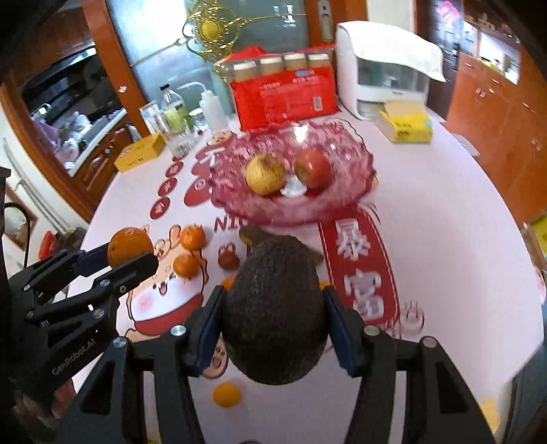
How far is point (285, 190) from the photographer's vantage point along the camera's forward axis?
373 mm

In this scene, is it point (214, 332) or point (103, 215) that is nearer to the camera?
point (214, 332)

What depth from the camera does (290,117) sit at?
1.629ft

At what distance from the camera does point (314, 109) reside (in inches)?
19.42

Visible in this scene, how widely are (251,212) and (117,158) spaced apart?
0.612 meters

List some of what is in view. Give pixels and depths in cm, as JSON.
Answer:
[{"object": "bowl", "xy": [342, 143], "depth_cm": 35.4}, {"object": "held orange", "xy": [130, 246], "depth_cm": 12.2}, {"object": "dark avocado", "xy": [275, 307], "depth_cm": 8.8}]

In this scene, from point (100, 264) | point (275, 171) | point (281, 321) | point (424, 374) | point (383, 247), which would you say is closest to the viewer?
point (424, 374)

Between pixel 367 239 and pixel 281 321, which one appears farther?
pixel 367 239

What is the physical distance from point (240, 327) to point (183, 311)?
239 millimetres

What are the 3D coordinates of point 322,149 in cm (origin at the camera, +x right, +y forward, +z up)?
(9.7, 38.7, 17.1)

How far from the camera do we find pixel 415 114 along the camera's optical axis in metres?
0.376

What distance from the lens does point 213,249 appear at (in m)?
0.332

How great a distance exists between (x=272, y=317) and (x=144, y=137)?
83.3cm

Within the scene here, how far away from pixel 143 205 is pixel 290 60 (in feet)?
1.682

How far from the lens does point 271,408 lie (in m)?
0.193

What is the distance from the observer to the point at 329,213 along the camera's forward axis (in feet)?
0.834

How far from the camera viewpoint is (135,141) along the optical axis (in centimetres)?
144.8

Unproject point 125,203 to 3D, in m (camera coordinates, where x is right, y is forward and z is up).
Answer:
(-0.401, 0.456, 0.086)
